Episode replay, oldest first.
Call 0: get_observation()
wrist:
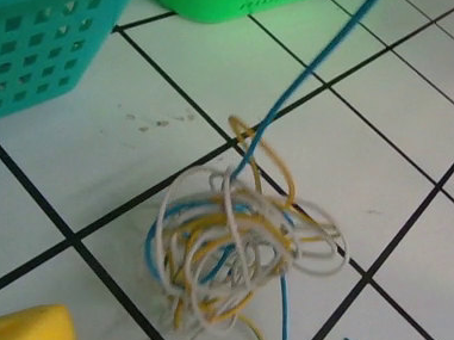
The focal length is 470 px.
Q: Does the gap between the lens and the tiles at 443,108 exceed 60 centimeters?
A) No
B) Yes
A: A
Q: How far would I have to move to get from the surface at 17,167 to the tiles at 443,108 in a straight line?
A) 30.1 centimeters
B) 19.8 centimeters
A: A
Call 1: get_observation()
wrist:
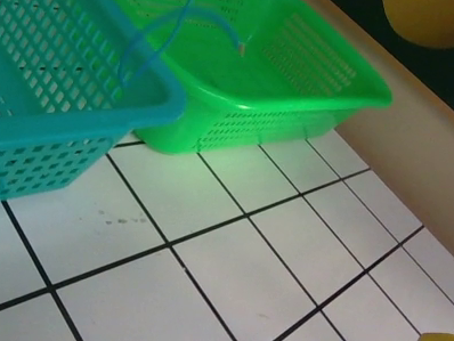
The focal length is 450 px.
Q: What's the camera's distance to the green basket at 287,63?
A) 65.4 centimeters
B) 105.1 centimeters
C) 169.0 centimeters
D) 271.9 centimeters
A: A
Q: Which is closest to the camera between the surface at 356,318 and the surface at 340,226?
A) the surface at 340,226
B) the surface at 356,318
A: B
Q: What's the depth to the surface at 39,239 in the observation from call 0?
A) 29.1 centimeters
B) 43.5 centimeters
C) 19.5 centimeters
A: C
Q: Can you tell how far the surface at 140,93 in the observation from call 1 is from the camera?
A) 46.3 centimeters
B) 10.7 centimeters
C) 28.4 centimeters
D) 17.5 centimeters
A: C
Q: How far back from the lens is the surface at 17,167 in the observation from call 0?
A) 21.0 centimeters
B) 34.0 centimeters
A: A
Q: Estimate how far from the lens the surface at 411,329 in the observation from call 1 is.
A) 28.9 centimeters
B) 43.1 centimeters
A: B
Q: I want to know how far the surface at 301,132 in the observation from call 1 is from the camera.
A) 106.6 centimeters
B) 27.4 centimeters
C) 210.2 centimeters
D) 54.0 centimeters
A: D
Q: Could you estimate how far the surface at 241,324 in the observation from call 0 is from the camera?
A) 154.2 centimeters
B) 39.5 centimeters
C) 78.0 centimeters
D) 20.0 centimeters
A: D
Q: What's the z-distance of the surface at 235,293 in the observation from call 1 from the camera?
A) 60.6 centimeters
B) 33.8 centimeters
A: B
